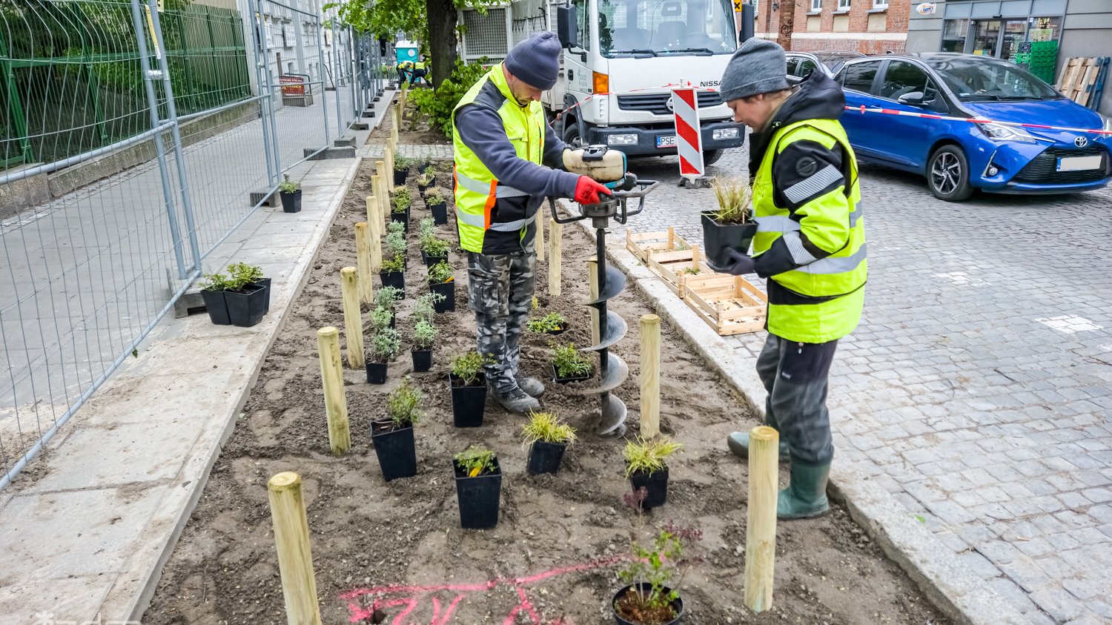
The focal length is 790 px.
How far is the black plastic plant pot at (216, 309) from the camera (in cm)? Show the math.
Edges: (212, 290), (219, 324)
True size: about 25.9 cm
Size in the image = sqrt((219 - 212)^2 + (324 - 290)^2) = 35 px
Depth = focal length * true size / size in the image = 790 * 25.9 / 35 = 584.6 cm
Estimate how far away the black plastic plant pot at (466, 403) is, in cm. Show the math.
Edges: (478, 373), (478, 426)
True size: about 29.6 cm
Size in the image = 426 - 373 = 53 px
Depth = focal length * true size / size in the image = 790 * 29.6 / 53 = 441.2 cm
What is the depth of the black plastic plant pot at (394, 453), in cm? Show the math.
Edges: (388, 418), (388, 481)
True size: about 31.2 cm
Size in the image = 481 - 418 = 63 px
Depth = focal length * true size / size in the image = 790 * 31.2 / 63 = 391.2 cm
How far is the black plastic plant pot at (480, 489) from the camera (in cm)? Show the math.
Edges: (492, 457), (492, 527)
True size: about 30.9 cm
Size in the image = 527 - 457 = 70 px
Depth = focal length * true size / size in the image = 790 * 30.9 / 70 = 348.7 cm
